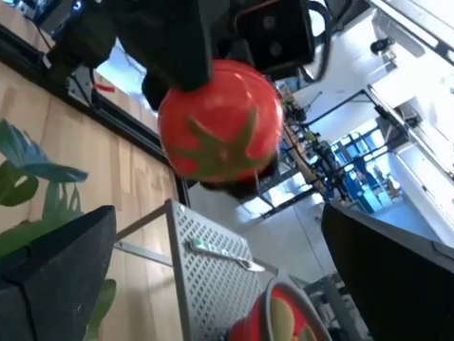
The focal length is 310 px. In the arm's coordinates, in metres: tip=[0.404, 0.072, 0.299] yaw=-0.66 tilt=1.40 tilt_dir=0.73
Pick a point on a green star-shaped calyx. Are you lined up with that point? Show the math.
Green star-shaped calyx: pixel (221, 156)
Going straight down, the gripper lands: below the image
Error right in the image ≈ -0.010 m
Error up in the image ≈ 0.023 m
Image right, in the arm's axes = (cos(yaw), sin(yaw)) = (cos(-0.66), sin(-0.66)) = (0.790, -0.613)
Image up, in the arm's axes = (-sin(yaw), cos(yaw)) = (0.613, 0.790)
Move = error right * image right + error up * image up = -0.010 * (0.790, -0.613) + 0.023 * (0.613, 0.790) = (0.006, 0.024) m
Goal = tip + move = (0.404, 0.072) + (0.006, 0.024) = (0.410, 0.096) m
Length of the move = sqrt(0.006^2 + 0.024^2) = 0.025 m
Lined up (within 0.02 m)? 0.025 >= 0.02, so no
